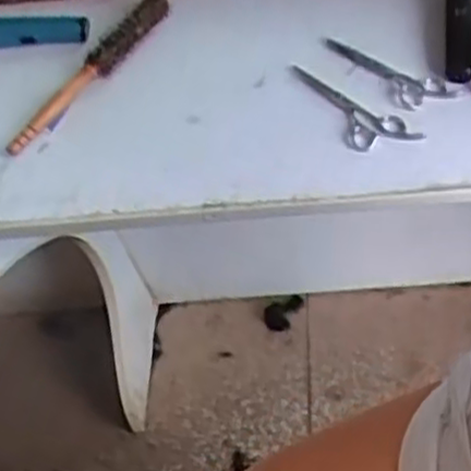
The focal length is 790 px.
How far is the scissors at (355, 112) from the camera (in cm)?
83.7
